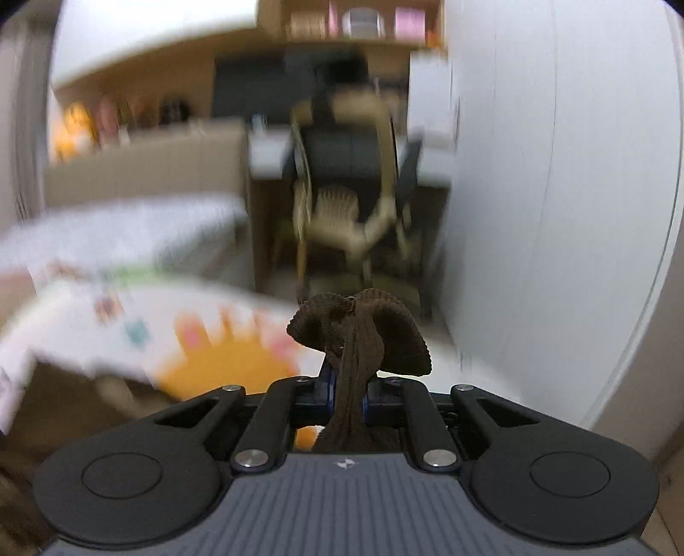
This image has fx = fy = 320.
Point (x=245, y=27) is farther from the camera than point (x=516, y=48) by 0.5 m.
Of point (x=390, y=200) and point (x=417, y=100), the camera is closer to point (x=390, y=200).
The actual distance between point (x=390, y=200) and point (x=417, y=100) is close to 0.7 m.
Point (x=414, y=91) appears at a camera distance of 1.3 m.
